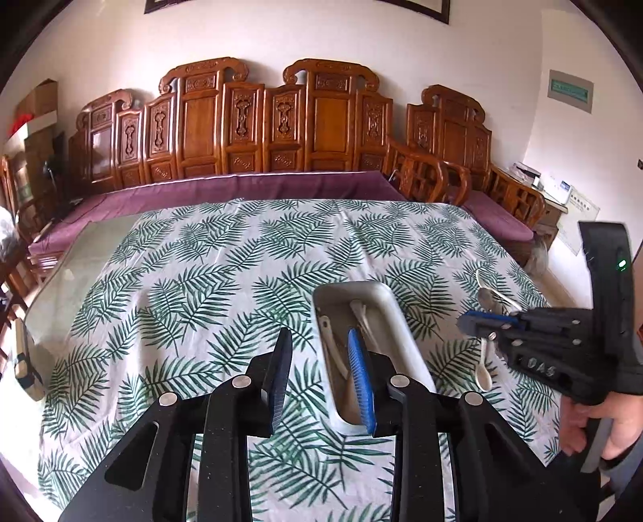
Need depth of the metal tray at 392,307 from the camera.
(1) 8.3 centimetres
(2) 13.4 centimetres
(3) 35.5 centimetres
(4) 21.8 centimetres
3
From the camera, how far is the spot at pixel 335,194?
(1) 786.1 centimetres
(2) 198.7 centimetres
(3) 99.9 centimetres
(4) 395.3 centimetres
3
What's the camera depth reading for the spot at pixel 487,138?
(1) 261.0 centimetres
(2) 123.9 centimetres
2
